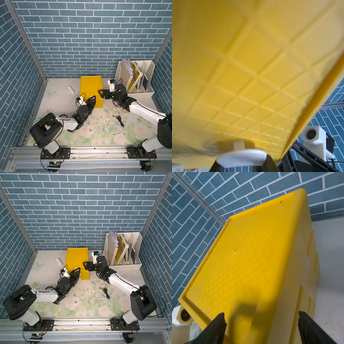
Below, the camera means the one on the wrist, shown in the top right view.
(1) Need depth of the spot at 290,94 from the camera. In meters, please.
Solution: 0.05 meters.
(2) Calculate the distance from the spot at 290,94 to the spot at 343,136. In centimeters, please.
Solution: 90 centimeters.
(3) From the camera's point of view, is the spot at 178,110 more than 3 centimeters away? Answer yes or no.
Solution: Yes.
